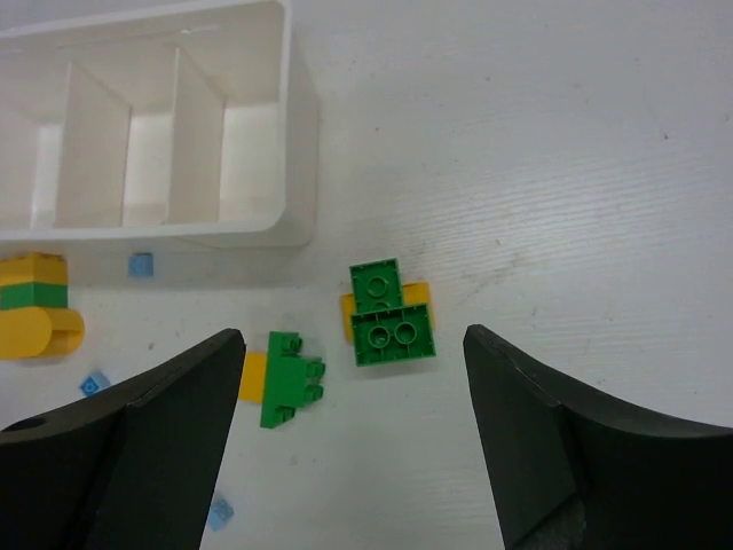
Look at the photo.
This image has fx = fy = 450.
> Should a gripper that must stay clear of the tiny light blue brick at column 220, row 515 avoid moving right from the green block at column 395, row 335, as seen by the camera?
No.
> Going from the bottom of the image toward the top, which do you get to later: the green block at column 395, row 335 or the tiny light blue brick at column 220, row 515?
The green block.
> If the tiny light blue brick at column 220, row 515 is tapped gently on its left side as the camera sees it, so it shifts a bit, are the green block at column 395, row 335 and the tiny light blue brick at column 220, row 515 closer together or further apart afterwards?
Closer together.
